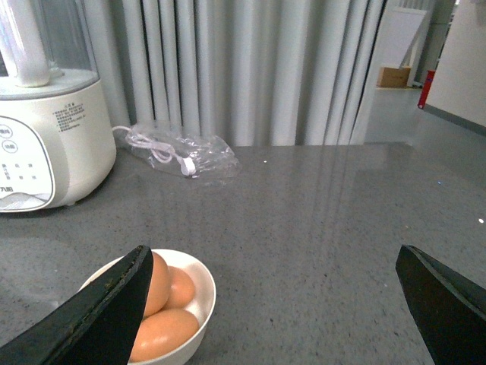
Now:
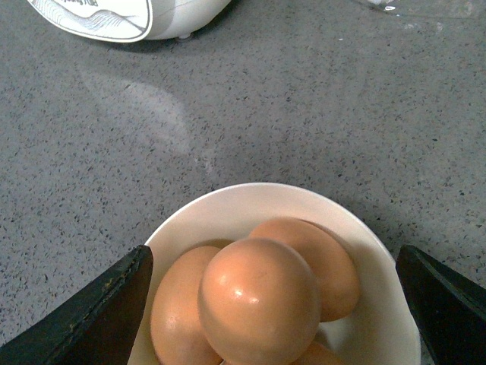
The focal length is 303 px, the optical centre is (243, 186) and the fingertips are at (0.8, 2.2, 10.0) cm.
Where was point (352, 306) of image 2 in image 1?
[192, 294]
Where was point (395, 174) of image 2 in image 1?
[209, 247]
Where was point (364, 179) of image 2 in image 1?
[194, 252]
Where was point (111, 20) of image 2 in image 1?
[20, 198]
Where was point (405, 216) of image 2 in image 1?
[217, 262]
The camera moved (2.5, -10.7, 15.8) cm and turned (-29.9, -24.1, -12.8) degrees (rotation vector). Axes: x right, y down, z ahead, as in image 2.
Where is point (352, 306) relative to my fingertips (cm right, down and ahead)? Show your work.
In image 1: (192, 294)
Lens distortion: small
Corrected for the turn = (192, 294) rotated by (29.9, 24.1, 12.8) degrees = (319, 131)
Parallax in y = 131 - 306 = -175 px
Pixels from centre = 131 - 186 = -55 px
Depth = (focal length × move down - pixels from centre × move ahead) / parallax = (303 × (-10.7) - (-55) × 15.8) / (-175) = (-3242.1 - (-869)) / (-175) = -2373.1 / (-175) = 13.6 cm
Right of the camera = (x - centre x) × depth / focal length = (352 - 243) × 13.6 / 303 = 4.9 cm
Down from the camera = (y - centre y) × depth / focal length = (306 - 186) × 13.6 / 303 = 5.4 cm
Offset = (right, down, depth) - fingertips = (4.9, 5.4, 13.6) - (0.8, 2.2, 10.0) = (4.1, 3.2, 3.6) cm
Is that point where the fingertips would close? no
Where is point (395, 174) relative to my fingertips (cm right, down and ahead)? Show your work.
In image 1: (209, 247)
Lens distortion: small
Corrected for the turn = (209, 247) rotated by (29.9, 24.1, 12.8) degrees = (348, 88)
Parallax in y = 88 - 174 = -86 px
Pixels from centre = 88 - 186 = -98 px
Depth = (focal length × move down - pixels from centre × move ahead) / parallax = (303 × (-10.7) - (-98) × 15.8) / (-86) = (-3242.1 - (-1548.4)) / (-86) = -1693.7 / (-86) = 19.7 cm
Right of the camera = (x - centre x) × depth / focal length = (395 - 243) × 19.7 / 303 = 9.9 cm
Down from the camera = (y - centre y) × depth / focal length = (174 - 186) × 19.7 / 303 = -0.8 cm
Offset = (right, down, depth) - fingertips = (9.9, -0.8, 19.7) - (0.8, 2.2, 10.0) = (9.1, -3.0, 9.7) cm
Is that point where the fingertips would close? no
